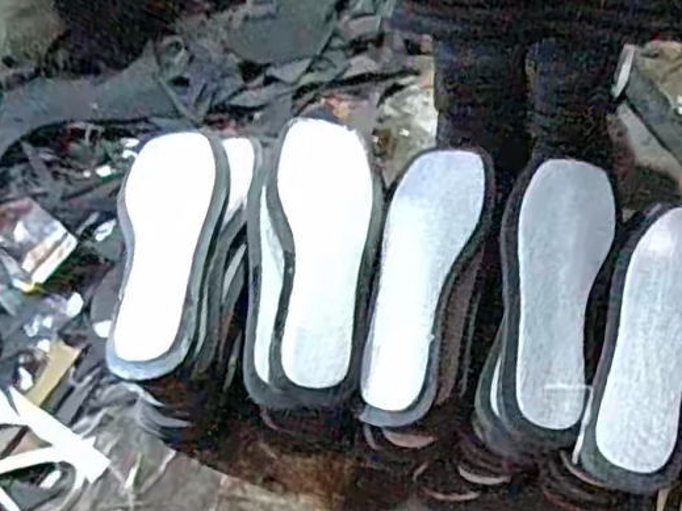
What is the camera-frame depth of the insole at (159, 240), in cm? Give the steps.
Opposite edges: (185, 131), (135, 380)
Real size parallel to the image plane: about 19.4 cm
Size in pixels = sqrt((185 - 135)^2 + (380 - 131)^2) = 254 px
Focal length: about 760 px
Distance = focal length * real size / size in pixels = 760 * 19.4 / 254 = 58.0 cm
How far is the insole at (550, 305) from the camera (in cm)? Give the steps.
Opposite edges: (571, 159), (521, 441)
Real size parallel to the image plane: about 21.0 cm
Size in pixels = sqrt((571 - 521)^2 + (441 - 159)^2) = 286 px
Distance = focal length * real size / size in pixels = 760 * 21.0 / 286 = 55.8 cm
